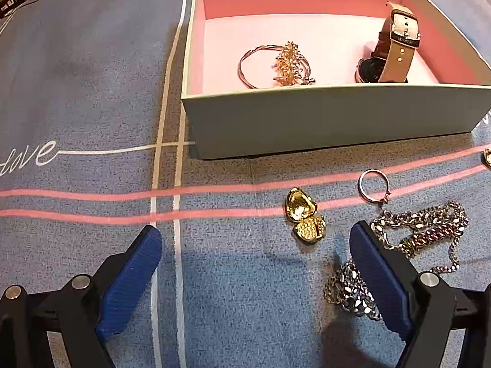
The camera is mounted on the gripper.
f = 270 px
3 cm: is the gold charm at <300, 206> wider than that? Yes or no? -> no
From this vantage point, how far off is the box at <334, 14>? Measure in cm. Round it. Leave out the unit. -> 23
